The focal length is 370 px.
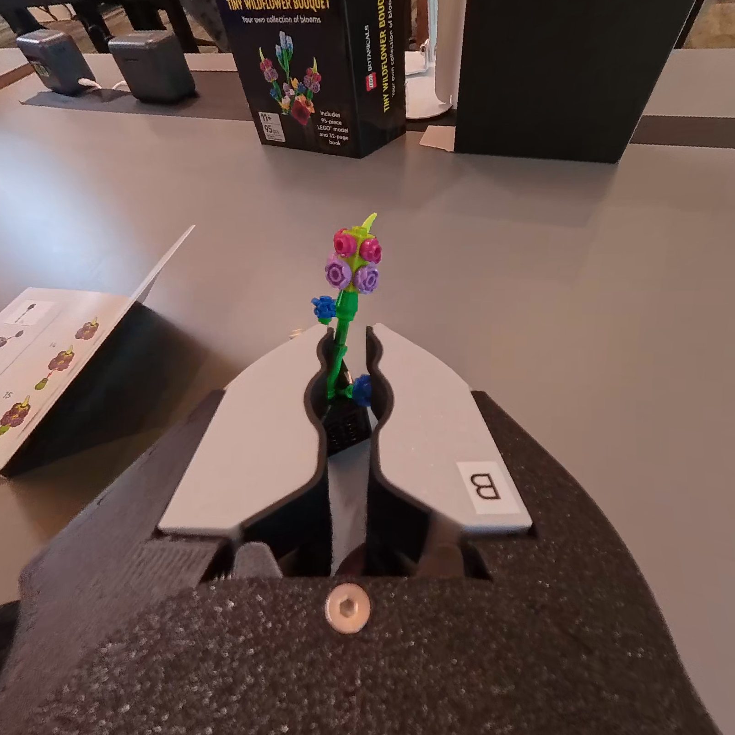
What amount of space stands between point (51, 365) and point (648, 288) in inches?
13.42

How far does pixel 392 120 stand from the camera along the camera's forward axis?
310 mm

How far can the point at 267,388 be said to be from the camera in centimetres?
9.5

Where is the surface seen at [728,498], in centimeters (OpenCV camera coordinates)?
(13.6, 4.9, 14.7)

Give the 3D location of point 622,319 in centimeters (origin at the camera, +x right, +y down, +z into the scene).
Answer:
(13.2, -2.7, 19.7)

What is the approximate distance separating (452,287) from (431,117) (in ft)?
0.734

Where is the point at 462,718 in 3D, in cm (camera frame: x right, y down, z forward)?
(1.0, 3.9, 4.3)

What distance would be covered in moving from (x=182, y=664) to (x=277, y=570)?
16mm

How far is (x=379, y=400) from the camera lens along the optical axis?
0.105 m

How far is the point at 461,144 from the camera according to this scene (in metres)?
0.294

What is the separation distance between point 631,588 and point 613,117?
30.1 cm

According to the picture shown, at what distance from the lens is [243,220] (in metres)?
0.281

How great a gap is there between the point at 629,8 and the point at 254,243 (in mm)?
260

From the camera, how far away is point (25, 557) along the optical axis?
159 millimetres

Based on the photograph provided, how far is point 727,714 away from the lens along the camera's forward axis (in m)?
0.117

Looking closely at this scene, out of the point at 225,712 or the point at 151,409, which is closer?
the point at 225,712

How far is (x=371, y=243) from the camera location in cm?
12.1

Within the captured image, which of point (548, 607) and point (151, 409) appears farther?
point (151, 409)

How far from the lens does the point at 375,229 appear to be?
0.258 metres

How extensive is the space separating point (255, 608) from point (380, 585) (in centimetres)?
1.7
